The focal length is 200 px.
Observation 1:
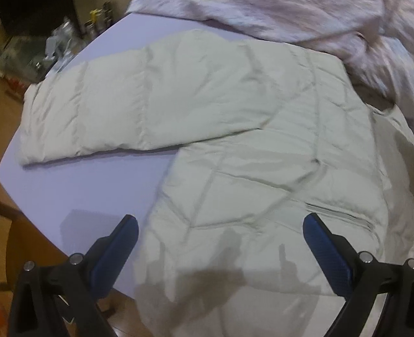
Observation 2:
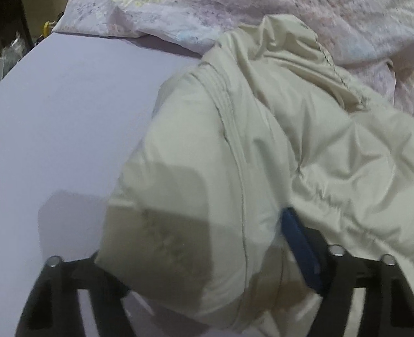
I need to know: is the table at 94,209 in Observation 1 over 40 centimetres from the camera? nope
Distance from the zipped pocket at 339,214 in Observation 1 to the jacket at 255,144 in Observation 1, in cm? Roughly 13.0 centimetres.
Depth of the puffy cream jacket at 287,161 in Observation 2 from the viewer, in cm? Its depth is about 10.5 centimetres.
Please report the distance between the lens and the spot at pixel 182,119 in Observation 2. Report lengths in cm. It's 8.5 centimetres away.
